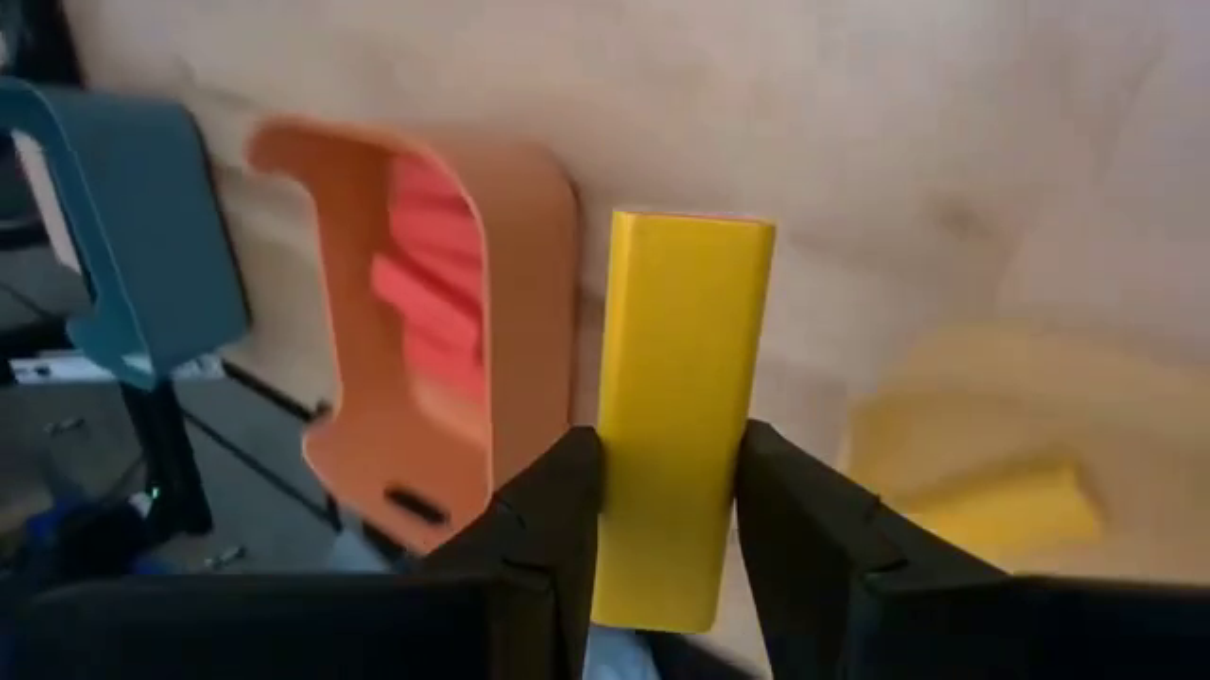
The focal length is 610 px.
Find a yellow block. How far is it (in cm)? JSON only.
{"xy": [687, 261], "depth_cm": 8.9}
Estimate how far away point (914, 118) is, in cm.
19.7
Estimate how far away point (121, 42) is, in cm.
43.9
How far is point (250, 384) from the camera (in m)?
0.536
